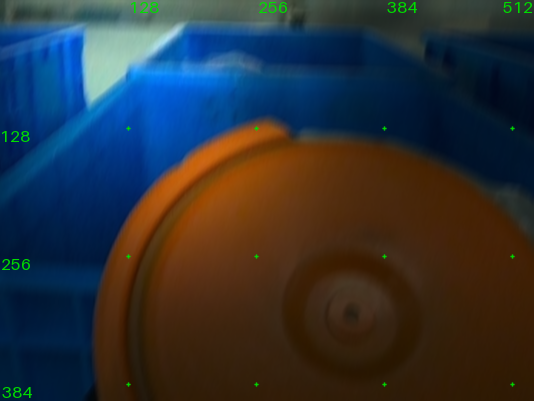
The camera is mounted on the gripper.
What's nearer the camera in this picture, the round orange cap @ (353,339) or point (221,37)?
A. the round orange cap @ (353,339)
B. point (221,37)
A
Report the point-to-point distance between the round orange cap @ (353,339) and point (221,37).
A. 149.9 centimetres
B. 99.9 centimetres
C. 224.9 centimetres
B
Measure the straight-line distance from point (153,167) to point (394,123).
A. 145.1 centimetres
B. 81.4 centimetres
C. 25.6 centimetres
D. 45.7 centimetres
C
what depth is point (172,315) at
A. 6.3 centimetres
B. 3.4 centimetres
A
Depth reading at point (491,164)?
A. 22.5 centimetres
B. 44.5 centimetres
B
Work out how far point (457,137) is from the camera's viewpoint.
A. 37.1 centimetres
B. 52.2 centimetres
B
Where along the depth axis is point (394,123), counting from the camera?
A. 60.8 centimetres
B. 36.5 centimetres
A
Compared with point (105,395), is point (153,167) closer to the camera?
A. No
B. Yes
A
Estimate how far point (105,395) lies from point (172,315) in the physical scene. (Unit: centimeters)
1.2 centimetres
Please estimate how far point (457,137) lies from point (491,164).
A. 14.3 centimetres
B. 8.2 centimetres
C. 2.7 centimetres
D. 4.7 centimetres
B
